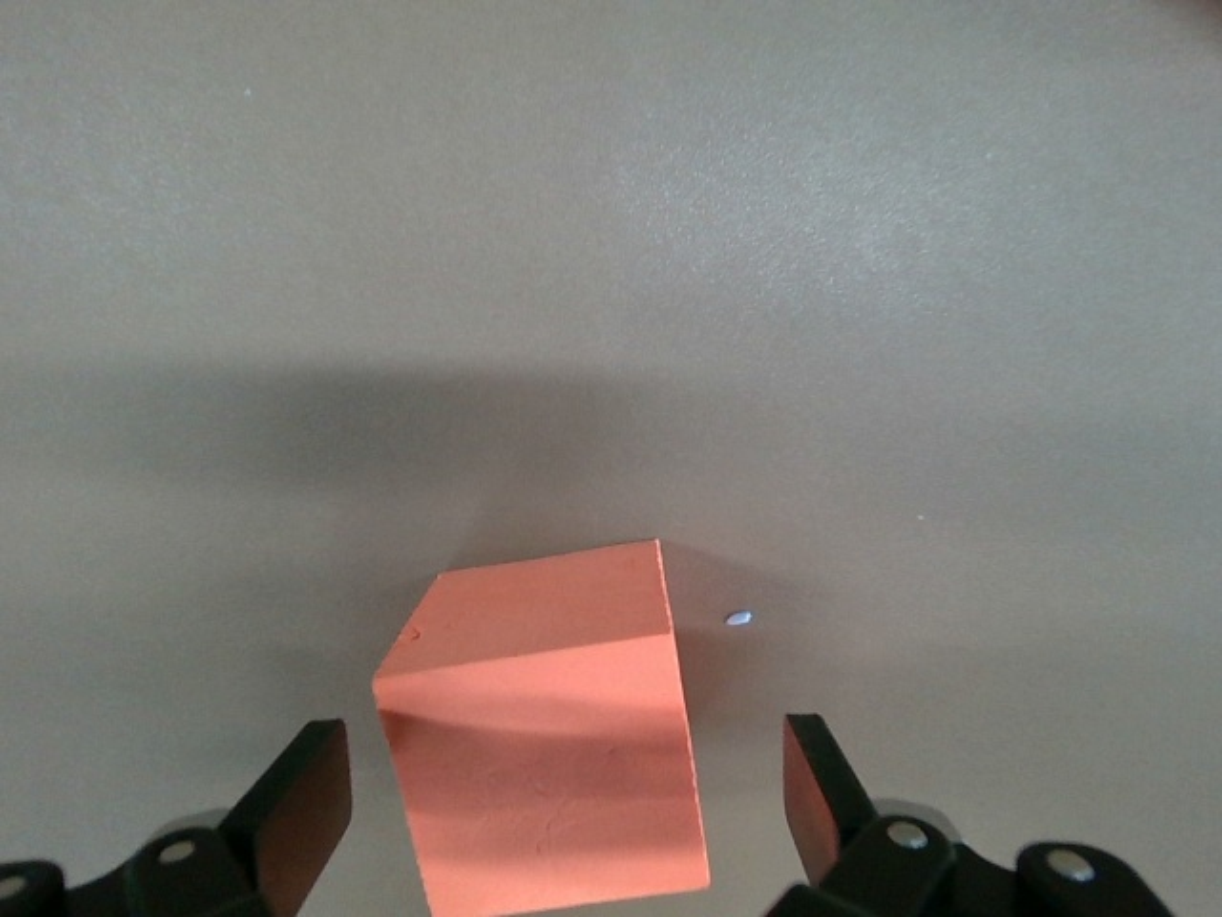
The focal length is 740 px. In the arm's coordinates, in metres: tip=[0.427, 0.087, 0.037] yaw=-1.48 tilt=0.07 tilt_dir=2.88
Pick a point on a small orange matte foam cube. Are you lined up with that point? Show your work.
Small orange matte foam cube: at (527, 688)
Going straight down, the gripper lands at: (567, 730)
Error right in the image ≈ -0.006 m
Error up in the image ≈ 0.018 m
Image right, in the arm's axes = (cos(yaw), sin(yaw)) = (cos(-1.48), sin(-1.48)) = (0.091, -0.996)
Image up, in the arm's axes = (-sin(yaw), cos(yaw)) = (0.996, 0.091)
Move = error right · image right + error up · image up = -0.006 · (0.091, -0.996) + 0.018 · (0.996, 0.091) = (0.017, 0.008) m
New position = tip + move = (0.427, 0.087) + (0.017, 0.008) = (0.444, 0.095) m
Length of the move = √(0.017² + 0.008²) = 0.019 m
Lined up (within 0.02 m)? 0.019 < 0.02, so yes
